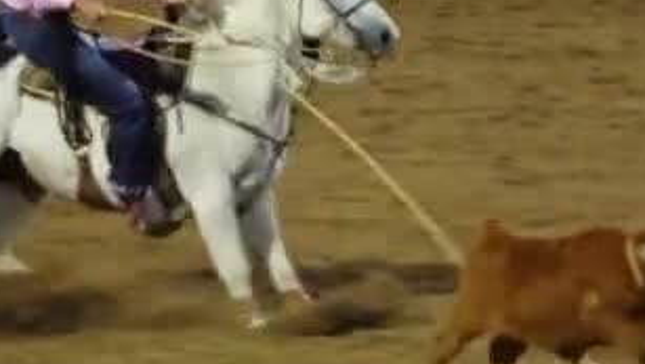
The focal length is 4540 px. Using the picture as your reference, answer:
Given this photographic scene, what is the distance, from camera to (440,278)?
1496 centimetres

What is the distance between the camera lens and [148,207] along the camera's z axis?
13.9 metres

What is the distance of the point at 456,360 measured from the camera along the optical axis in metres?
12.5

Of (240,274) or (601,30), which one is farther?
(601,30)

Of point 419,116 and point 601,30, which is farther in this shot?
point 601,30

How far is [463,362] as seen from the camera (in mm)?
12635

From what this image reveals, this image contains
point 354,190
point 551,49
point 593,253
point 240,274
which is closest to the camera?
point 593,253

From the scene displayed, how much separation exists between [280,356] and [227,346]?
35cm

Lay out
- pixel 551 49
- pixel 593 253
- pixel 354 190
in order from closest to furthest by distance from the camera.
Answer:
1. pixel 593 253
2. pixel 354 190
3. pixel 551 49

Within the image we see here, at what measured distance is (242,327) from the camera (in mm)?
13621

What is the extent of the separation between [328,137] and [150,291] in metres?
5.48

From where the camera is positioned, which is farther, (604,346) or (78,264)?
(78,264)

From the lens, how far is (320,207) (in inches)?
682

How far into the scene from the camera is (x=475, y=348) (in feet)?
42.8

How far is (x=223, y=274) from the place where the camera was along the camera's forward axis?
539 inches

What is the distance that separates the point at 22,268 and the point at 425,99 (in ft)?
20.8

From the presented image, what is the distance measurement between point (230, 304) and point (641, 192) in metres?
3.52

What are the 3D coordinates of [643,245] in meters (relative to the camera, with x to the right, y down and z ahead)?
(0.74, 0.15, 10.47)

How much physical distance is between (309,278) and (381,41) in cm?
154

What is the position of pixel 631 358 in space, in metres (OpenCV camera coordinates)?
(0.76, 0.43, 11.14)

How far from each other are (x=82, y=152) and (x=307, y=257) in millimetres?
1869

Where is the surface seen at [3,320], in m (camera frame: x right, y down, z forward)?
(-0.98, 0.43, 13.91)

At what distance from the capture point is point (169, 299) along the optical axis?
14.4 meters
